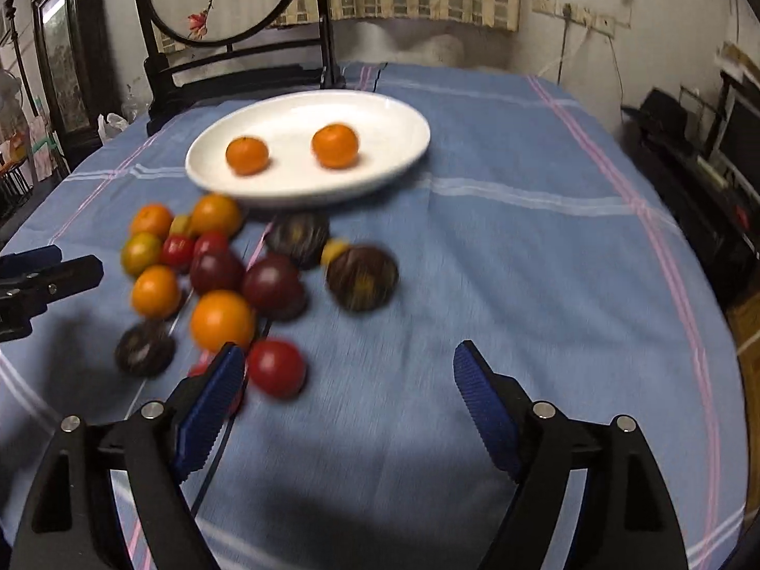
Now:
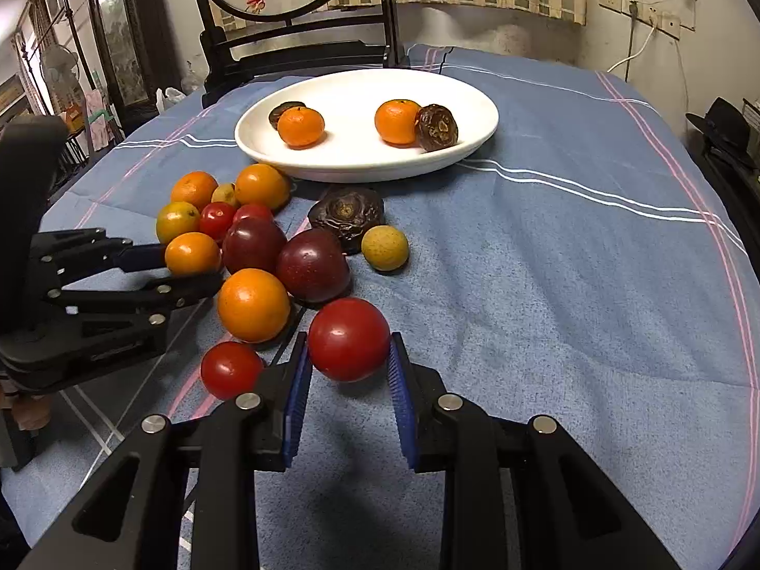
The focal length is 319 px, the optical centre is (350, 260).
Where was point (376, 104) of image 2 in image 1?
[314, 130]
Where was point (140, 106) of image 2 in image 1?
[82, 132]
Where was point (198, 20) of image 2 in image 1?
[142, 45]
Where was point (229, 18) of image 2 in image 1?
[169, 42]
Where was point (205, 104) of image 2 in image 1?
[149, 132]
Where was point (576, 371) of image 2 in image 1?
[515, 350]
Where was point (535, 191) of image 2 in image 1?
[466, 200]
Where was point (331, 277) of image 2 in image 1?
[289, 297]
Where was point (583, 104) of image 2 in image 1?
[514, 111]
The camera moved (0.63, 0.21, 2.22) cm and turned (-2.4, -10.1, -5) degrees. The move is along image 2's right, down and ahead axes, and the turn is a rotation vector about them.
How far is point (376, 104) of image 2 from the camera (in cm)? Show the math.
In image 1: (314, 130)
Lens distortion: too large to triangulate
Depth ≈ 34.0 cm
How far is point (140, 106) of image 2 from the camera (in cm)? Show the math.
In image 1: (82, 132)
Lens distortion: too large to triangulate
Depth ≈ 133.0 cm
